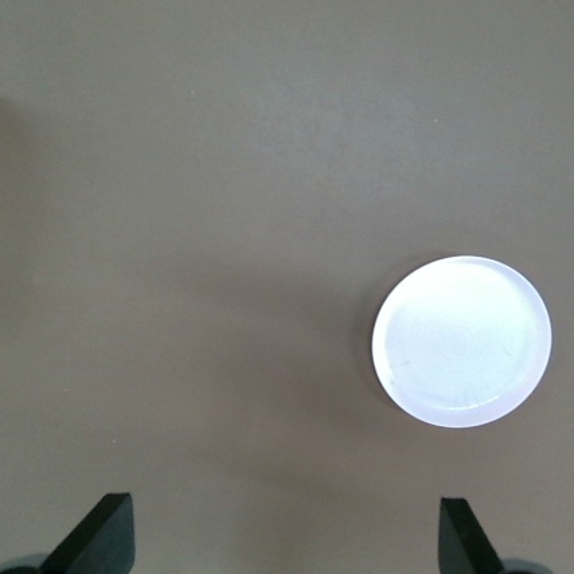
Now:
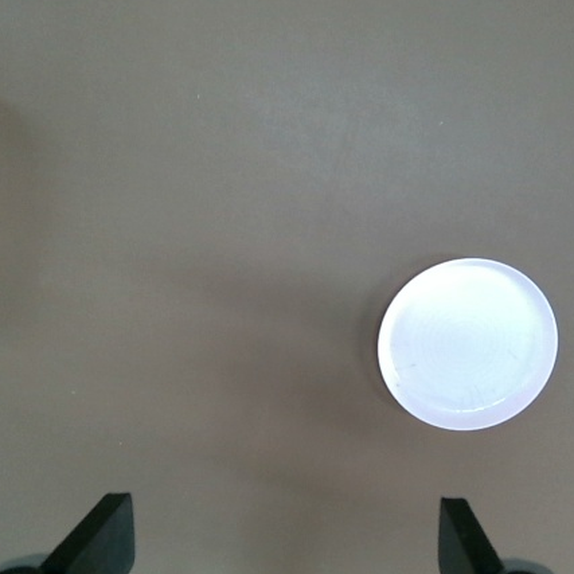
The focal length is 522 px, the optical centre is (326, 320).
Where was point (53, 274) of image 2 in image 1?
[46, 271]
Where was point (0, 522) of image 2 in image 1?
out of view
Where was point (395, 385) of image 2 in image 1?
[390, 382]
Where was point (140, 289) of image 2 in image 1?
[134, 286]
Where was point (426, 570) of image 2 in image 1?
[420, 567]
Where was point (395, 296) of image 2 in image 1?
[390, 294]
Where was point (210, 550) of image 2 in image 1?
[204, 548]
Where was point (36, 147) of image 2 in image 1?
[29, 142]
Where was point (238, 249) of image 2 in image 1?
[233, 246]
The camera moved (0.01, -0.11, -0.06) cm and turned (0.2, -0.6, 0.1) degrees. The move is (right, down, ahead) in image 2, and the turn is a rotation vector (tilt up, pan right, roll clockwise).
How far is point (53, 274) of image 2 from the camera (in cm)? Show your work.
In image 1: (46, 271)
Lens distortion: small
Without the rotation = (46, 271) rotated by (-0.2, 0.6, -0.1) degrees = (53, 274)
Disparity in x = 53 - 53 = 0 px, too small to triangulate
Depth by eye ~ 56.2 cm
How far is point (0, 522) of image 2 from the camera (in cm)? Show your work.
In image 1: out of view, so can't triangulate
Depth by eye ~ 63.4 cm
